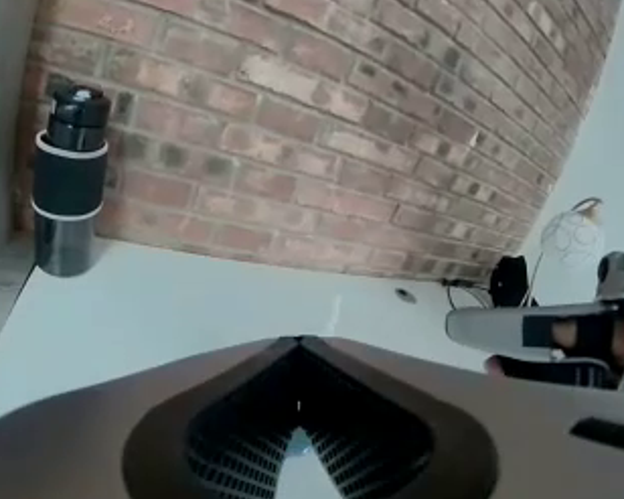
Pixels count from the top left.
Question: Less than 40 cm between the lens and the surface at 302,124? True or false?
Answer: false

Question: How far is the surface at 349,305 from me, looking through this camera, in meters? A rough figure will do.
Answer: 0.64 m

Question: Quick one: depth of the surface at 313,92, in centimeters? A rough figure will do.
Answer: 46 cm

